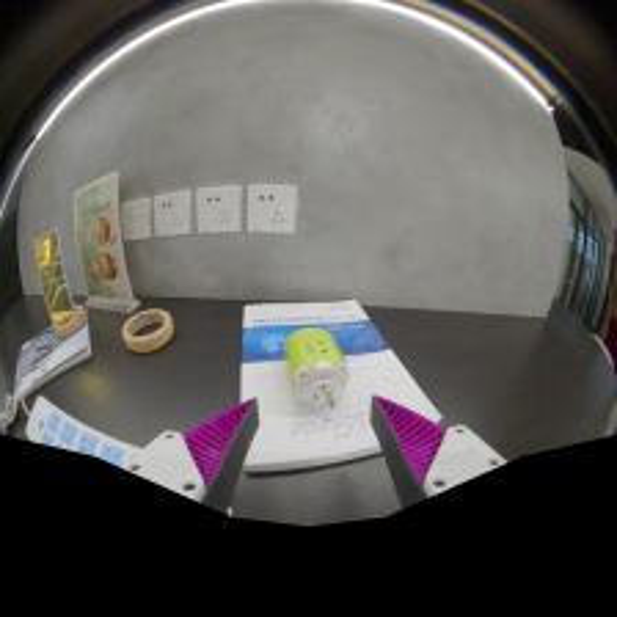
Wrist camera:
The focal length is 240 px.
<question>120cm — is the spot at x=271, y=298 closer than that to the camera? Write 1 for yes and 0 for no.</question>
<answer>1</answer>
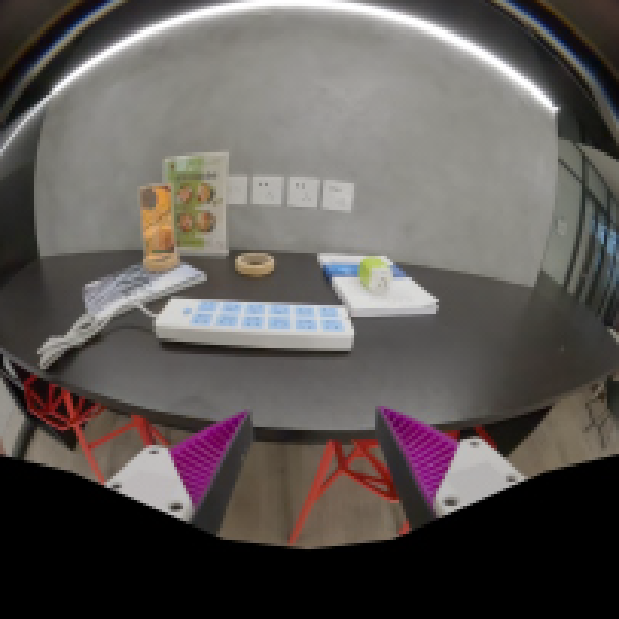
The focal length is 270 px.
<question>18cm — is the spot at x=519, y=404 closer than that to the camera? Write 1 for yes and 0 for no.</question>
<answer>0</answer>
